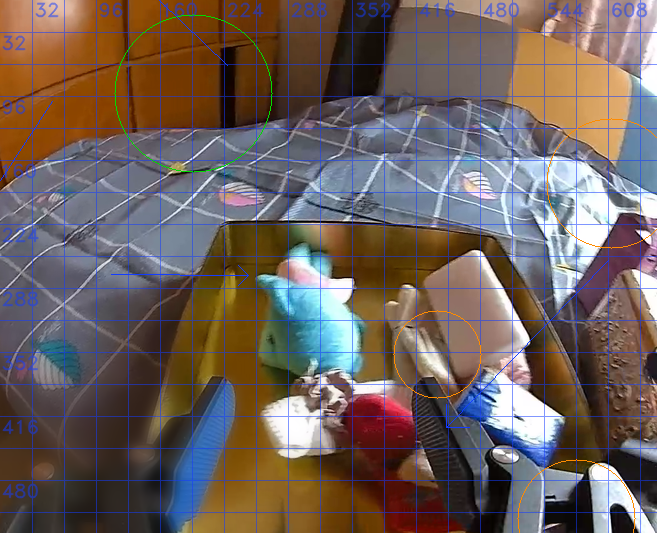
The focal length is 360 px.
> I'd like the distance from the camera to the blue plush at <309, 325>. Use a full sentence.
The depth of the blue plush at <309, 325> is 22.2 centimetres.
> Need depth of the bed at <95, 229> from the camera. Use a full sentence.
Looking through the camera, the bed at <95, 229> is about 39.6 centimetres away.
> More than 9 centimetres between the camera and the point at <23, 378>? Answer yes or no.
Yes
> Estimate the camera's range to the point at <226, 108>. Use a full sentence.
From where the picture was taken, the point at <226, 108> is about 113.2 centimetres away.
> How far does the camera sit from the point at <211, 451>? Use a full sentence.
The image puts the point at <211, 451> at a depth of 8.8 centimetres.
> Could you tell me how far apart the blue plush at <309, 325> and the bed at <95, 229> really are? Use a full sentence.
The 3D distance between the blue plush at <309, 325> and the bed at <95, 229> comes to 35.0 centimetres.
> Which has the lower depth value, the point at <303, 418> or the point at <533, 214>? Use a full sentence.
Weighing the point at <303, 418> against the point at <533, 214> for camera distance, the nearer is the point at <303, 418>.
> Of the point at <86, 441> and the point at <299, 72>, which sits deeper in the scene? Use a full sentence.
Of the two, the point at <86, 441> and the point at <299, 72>, the farther is the point at <299, 72>.
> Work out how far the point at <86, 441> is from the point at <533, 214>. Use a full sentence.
The distance from the point at <86, 441> to the point at <533, 214> is 64.0 centimetres.
